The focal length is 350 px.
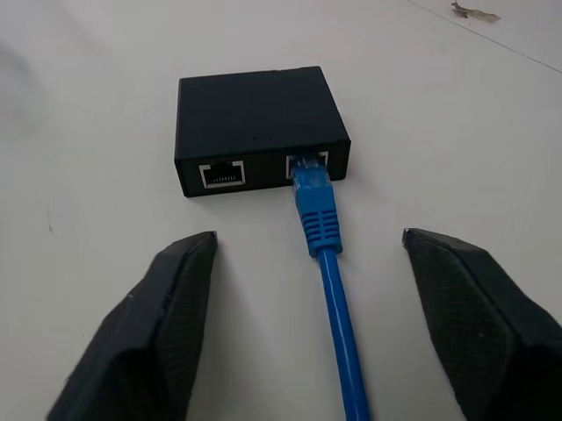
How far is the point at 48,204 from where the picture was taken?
0.120m

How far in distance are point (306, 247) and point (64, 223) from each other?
8.1 cm

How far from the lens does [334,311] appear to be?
9.1 centimetres

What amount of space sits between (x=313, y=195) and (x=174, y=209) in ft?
0.156

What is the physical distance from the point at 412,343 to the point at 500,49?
0.628ft

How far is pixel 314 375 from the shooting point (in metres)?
0.086

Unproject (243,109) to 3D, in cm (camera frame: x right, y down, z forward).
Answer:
(-1.2, -3.6, 12.3)

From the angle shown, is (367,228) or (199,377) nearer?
(199,377)

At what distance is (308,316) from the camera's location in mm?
96

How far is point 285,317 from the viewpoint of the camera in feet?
0.314

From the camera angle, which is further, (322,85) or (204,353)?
(322,85)

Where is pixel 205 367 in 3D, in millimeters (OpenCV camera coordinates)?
(-18, 40, 87)

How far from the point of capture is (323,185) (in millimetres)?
108

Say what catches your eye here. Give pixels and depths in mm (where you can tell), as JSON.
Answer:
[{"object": "small flat matte-black plastic box", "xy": [259, 122], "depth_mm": 119}, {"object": "thin bright-blue Ethernet cable", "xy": [339, 317]}]

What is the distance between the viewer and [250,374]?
0.284 feet

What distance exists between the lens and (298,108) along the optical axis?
0.123 meters
